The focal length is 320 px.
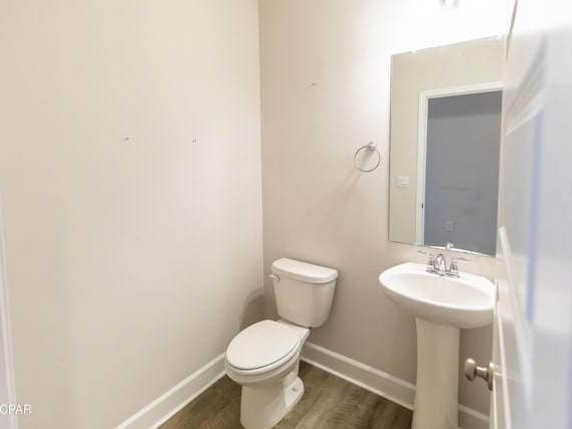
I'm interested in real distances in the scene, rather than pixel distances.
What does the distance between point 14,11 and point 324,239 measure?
1.76 meters

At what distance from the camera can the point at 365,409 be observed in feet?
5.85

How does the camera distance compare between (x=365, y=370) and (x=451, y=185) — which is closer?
(x=451, y=185)

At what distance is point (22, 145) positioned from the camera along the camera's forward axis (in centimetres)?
116

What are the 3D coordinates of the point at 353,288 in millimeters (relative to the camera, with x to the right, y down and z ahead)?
(412, 458, 1961)

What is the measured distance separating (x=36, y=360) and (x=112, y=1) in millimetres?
1532

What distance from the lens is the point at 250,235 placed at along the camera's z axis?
88.2 inches

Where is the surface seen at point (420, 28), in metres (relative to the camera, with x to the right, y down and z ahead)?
(0.67, -0.93, 1.60)

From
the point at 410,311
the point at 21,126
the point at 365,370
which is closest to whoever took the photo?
the point at 21,126

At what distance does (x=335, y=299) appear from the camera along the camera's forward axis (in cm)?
205

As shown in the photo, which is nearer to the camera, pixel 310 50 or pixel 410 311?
pixel 410 311

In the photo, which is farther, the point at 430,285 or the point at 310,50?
the point at 310,50

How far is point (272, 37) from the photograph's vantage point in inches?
82.9

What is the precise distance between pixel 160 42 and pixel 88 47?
37 cm

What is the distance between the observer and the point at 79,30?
128 centimetres

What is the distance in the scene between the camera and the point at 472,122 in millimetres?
1490

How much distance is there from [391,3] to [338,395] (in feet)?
7.19

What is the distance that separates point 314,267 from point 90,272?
1216 millimetres

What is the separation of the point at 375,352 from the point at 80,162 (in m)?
1.84

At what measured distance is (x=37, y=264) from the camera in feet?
3.99

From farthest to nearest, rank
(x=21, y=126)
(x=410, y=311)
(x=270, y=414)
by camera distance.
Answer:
(x=270, y=414) > (x=410, y=311) > (x=21, y=126)

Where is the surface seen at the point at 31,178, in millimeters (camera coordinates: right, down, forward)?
(-965, -137, 1186)

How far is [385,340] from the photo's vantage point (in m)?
1.87
